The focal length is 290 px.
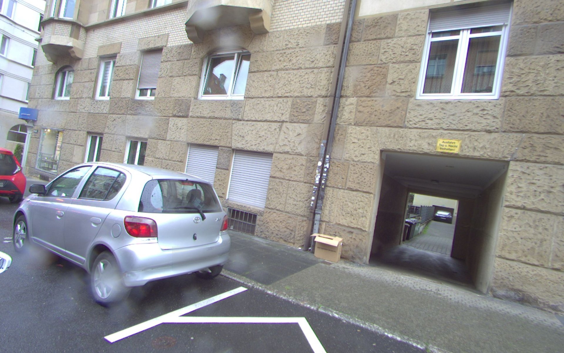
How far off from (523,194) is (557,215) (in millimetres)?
539

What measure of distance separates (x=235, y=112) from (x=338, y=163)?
136 inches

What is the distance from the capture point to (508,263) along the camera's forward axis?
16.0ft

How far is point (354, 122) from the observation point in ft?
21.2

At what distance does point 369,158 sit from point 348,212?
3.90 ft

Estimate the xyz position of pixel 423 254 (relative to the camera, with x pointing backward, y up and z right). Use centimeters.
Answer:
(-1267, -292, 613)

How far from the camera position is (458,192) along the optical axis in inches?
515

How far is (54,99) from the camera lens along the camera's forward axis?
1455cm

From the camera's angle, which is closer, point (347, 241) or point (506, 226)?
point (506, 226)

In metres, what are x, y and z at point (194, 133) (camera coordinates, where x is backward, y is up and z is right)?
(-9.04, 1.52, -2.77)

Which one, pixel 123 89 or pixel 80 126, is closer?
pixel 123 89

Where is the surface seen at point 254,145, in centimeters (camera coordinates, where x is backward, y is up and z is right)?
(-776, 101, -78)

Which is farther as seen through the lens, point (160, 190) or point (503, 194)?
point (503, 194)

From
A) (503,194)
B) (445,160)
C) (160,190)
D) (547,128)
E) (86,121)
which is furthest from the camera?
(86,121)

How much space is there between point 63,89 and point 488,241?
18078 mm

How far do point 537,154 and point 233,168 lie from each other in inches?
259

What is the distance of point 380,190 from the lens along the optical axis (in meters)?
6.57

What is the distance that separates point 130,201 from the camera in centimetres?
309

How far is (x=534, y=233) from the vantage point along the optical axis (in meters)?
4.76

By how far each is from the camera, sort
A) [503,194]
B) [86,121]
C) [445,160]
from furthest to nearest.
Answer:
1. [86,121]
2. [445,160]
3. [503,194]

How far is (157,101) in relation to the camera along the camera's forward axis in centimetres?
1008

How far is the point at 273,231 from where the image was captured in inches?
286

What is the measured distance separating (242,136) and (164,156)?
10.8 feet
